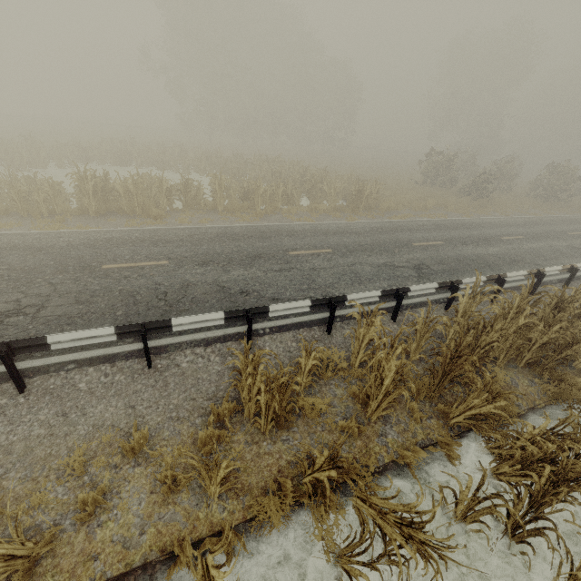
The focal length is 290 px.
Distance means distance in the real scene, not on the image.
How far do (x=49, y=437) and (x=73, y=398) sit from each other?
0.71 meters

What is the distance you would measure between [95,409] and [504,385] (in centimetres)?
807

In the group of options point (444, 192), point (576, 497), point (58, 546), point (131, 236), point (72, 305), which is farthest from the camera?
point (444, 192)

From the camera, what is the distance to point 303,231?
13000mm

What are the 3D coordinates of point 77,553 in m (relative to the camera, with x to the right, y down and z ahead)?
(-2.48, 3.06, 3.39)

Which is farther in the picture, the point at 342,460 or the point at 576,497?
the point at 576,497

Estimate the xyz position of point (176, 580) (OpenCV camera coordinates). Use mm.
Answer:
(-1372, 3493, 3498)

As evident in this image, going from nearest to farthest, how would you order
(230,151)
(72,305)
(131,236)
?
(72,305)
(131,236)
(230,151)

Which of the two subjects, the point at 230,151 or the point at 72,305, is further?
the point at 230,151

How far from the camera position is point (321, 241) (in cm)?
1191

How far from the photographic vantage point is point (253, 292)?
319 inches

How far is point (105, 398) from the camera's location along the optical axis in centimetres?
509

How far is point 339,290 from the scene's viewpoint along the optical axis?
8.74 meters

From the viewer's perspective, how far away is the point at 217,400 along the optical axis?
207 inches

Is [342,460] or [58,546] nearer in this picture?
[342,460]

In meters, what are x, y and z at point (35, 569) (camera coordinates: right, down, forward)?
(-2.84, 3.11, 3.24)

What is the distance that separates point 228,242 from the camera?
1090 cm

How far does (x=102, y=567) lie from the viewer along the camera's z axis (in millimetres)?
3357

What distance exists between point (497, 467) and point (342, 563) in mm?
3146
